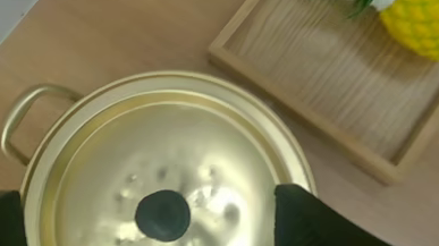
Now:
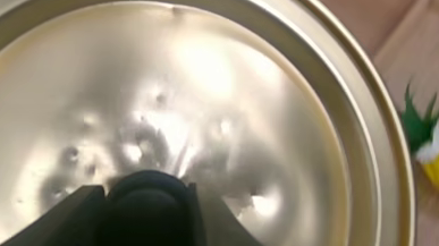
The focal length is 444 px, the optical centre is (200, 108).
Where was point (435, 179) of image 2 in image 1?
[392, 28]
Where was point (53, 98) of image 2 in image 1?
out of view
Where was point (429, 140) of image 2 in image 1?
out of view
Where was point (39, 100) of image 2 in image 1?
out of view
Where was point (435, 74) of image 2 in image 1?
out of view
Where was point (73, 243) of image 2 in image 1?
on the gripper
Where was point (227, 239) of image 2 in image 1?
on the gripper
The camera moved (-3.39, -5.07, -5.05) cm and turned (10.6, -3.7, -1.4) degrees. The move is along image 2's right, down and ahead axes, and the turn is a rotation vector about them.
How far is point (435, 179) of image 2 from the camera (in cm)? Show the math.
In image 1: (392, 28)
Lens distortion: small
Without the rotation = (392, 28) rotated by (-10.6, 3.7, 1.4) degrees = (425, 115)
Parallax in y = 115 − 179 = -64 px
Pixels from centre = 115 − 108 = 7 px
Depth = (focal length × move down − pixels from centre × move ahead) ÷ parallax = (444 × (-5.07) − 7 × (-5.05)) ÷ (-64) = (-2251.08 − (-35.35)) ÷ (-64) = -2215.73 ÷ (-64) = 34.6 cm
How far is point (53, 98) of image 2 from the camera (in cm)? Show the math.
In image 1: out of view, so can't triangulate
Estimated depth ≈ 15.2 cm
